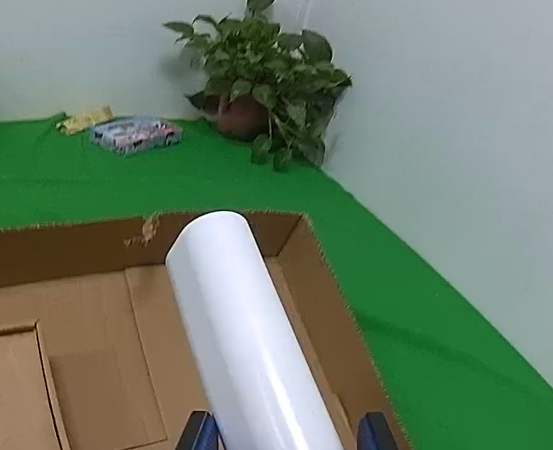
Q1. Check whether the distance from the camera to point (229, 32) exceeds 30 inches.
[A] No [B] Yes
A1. B

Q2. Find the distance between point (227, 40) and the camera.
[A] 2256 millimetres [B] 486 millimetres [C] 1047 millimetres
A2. C

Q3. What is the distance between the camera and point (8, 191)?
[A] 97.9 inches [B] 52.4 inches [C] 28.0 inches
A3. C

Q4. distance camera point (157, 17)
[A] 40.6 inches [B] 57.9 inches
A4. A

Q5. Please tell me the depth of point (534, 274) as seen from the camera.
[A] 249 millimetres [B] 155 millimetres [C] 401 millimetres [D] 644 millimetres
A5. D

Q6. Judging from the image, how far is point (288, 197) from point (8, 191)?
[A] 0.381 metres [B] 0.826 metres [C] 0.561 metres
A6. C

